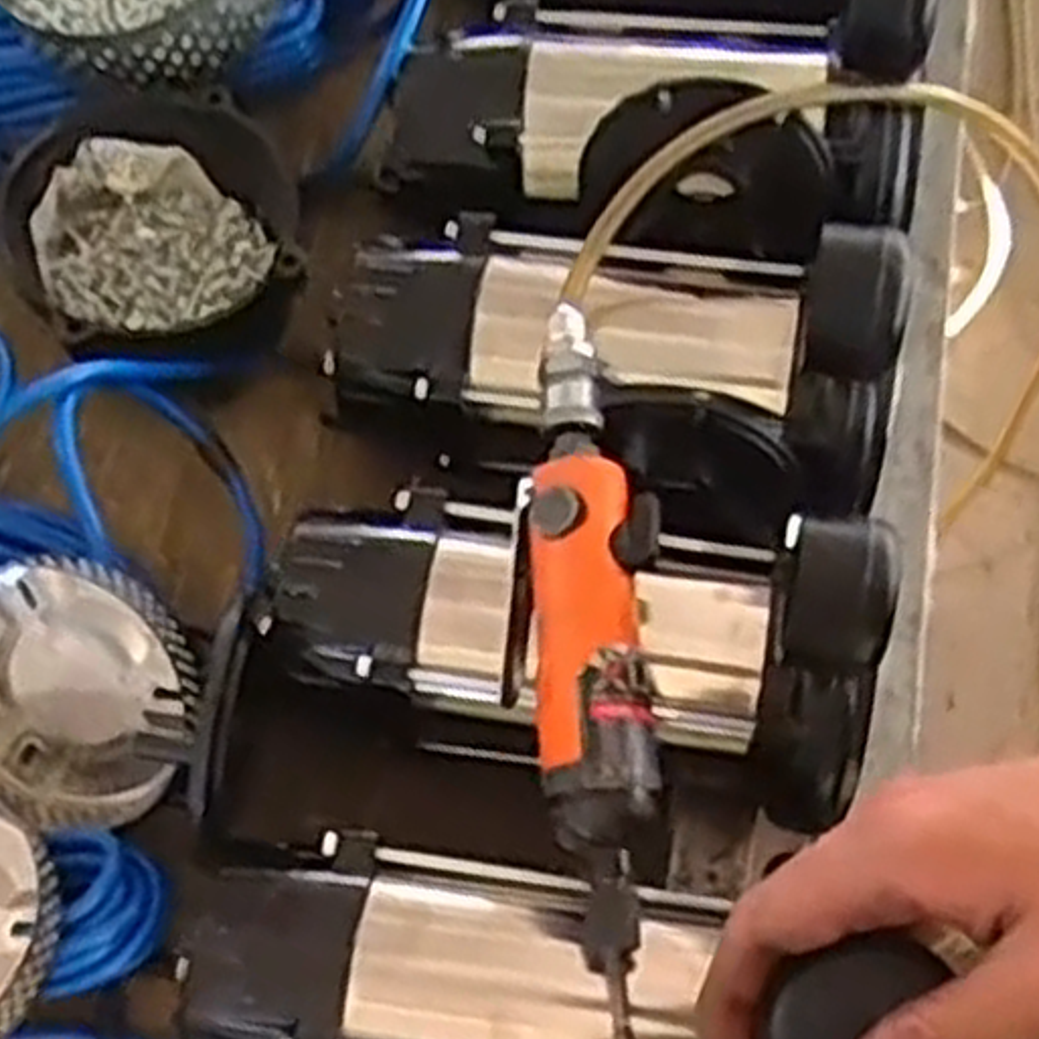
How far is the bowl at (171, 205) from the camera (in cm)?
66.5
